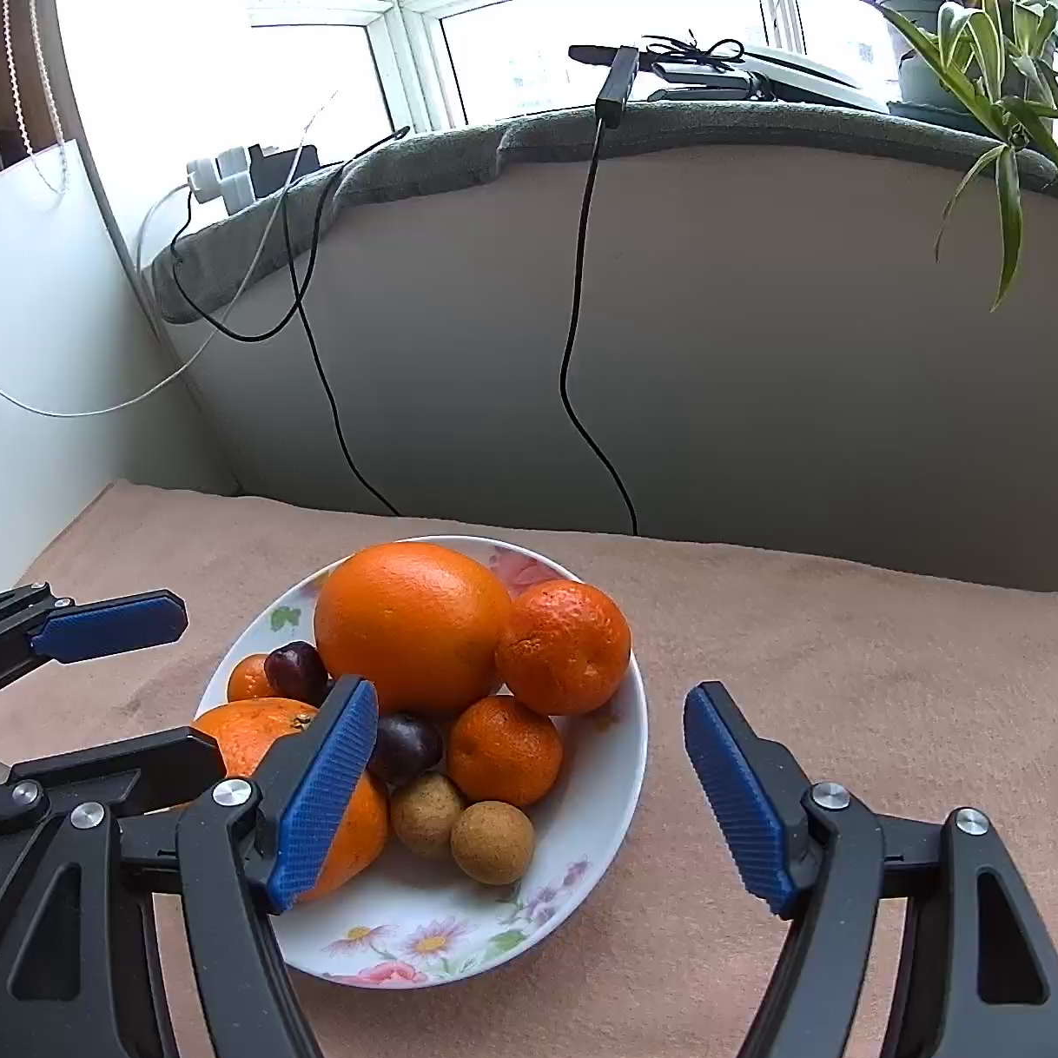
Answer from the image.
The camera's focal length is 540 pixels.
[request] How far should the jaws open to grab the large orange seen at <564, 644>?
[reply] 38 mm
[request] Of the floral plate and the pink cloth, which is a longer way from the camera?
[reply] the pink cloth
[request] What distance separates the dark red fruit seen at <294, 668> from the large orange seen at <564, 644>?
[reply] 100 mm
